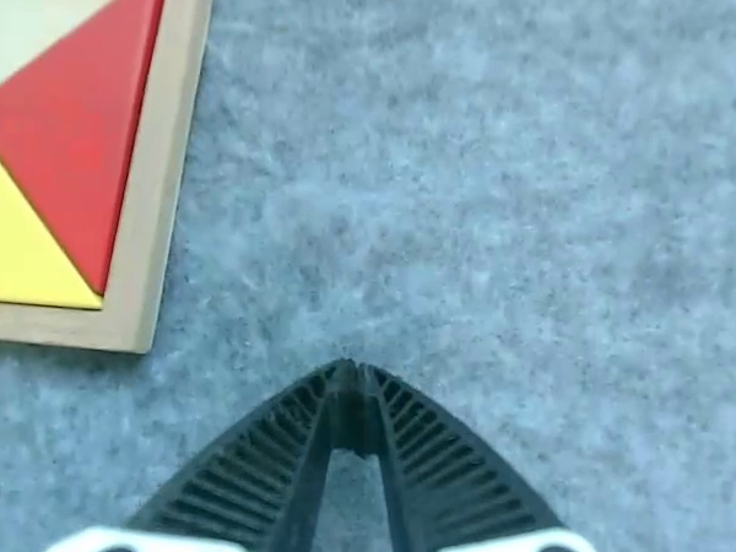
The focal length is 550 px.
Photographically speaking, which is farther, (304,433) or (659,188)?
(659,188)

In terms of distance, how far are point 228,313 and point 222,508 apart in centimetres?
6.5

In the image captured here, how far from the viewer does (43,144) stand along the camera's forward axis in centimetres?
14.7

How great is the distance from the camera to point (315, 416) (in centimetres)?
10.5

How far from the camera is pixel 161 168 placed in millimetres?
141

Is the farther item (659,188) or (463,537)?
(659,188)

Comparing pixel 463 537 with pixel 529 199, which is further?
pixel 529 199

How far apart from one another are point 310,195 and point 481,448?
7.8cm

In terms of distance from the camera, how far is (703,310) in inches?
4.99

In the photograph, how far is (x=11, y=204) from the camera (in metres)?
0.14

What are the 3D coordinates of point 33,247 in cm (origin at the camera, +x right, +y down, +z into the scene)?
(-8.3, -0.7, 14.1)

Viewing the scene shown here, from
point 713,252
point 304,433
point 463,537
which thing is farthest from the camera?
point 713,252

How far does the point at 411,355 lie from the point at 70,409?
0.281ft

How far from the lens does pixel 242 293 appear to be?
0.14m

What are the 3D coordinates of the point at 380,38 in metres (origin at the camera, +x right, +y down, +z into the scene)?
(0.004, -0.065, 0.151)

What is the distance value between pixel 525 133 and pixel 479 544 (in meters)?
0.10

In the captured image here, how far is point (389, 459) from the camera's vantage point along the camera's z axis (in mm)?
96

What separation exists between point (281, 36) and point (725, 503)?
0.16 metres

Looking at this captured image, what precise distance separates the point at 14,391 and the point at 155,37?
99 mm

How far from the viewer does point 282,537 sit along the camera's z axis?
82 millimetres

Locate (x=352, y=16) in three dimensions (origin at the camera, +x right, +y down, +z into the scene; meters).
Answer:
(-0.004, -0.072, 0.153)

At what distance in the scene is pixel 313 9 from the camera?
0.15m

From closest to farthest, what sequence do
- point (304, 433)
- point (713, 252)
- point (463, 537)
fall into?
point (463, 537), point (304, 433), point (713, 252)
